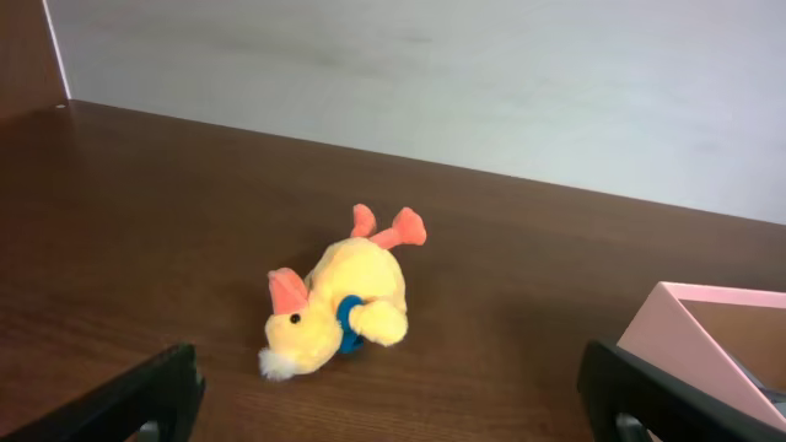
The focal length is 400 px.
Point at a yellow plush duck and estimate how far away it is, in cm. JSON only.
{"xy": [339, 307], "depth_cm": 26.9}
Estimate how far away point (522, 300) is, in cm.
37.2
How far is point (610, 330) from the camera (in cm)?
35.4
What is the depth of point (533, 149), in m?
0.598
